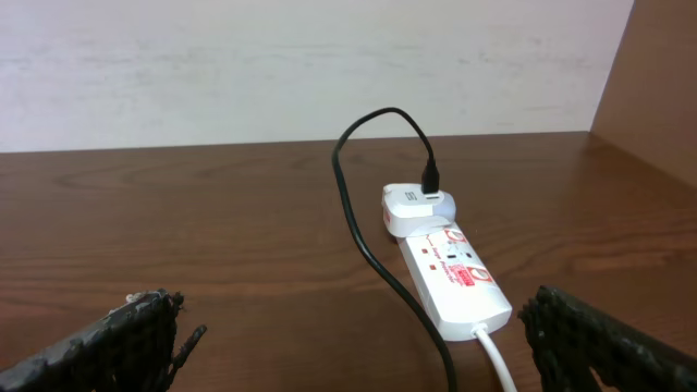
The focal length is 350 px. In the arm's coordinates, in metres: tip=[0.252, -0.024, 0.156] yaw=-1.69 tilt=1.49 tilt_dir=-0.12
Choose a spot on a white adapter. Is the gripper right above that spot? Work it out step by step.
White adapter: pixel (419, 207)
Spot straight below the gripper: below the image
Offset right in the image ≈ 0.070 m
Offset up in the image ≈ 0.230 m
Image right, in the arm's axes = (cos(yaw), sin(yaw)) = (cos(-1.69), sin(-1.69)) = (-0.119, -0.993)
Image up, in the arm's axes = (-sin(yaw), cos(yaw)) = (0.993, -0.119)
Move = offset right · image right + offset up · image up = 0.070 · (-0.119, -0.993) + 0.230 · (0.993, -0.119) = (0.220, -0.097) m
Target = tip + move = (0.252, -0.024) + (0.220, -0.097) = (0.472, -0.121) m
Length of the move = √(0.220² + (-0.097)²) = 0.240 m
Lined up (within 0.02 m)? 0.240 ≥ 0.02, so no
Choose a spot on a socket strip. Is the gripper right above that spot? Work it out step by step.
Socket strip: pixel (452, 267)
Spot straight below the gripper: below the image
Offset right in the image ≈ 0.093 m
Offset up in the image ≈ 0.179 m
Image right, in the arm's axes = (cos(yaw), sin(yaw)) = (cos(-1.69), sin(-1.69)) = (-0.119, -0.993)
Image up, in the arm's axes = (-sin(yaw), cos(yaw)) = (0.993, -0.119)
Move = offset right · image right + offset up · image up = 0.093 · (-0.119, -0.993) + 0.179 · (0.993, -0.119) = (0.167, -0.114) m
Target = tip + move = (0.252, -0.024) + (0.167, -0.114) = (0.419, -0.138) m
Length of the move = √(0.167² + (-0.114)²) = 0.202 m
Lined up (within 0.02 m)? 0.202 ≥ 0.02, so no
